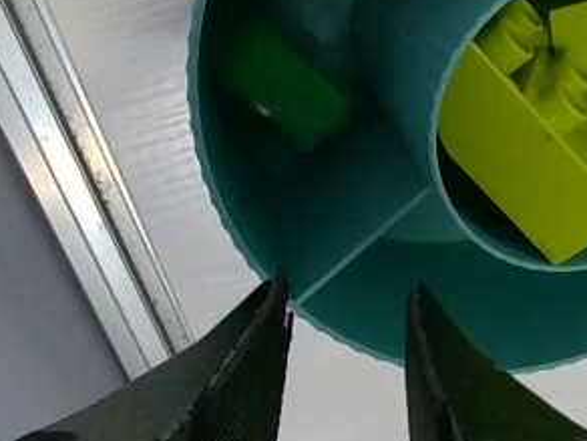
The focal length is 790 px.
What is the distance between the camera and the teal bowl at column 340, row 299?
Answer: 7.9 in
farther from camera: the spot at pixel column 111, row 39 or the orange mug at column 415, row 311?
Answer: not in the image
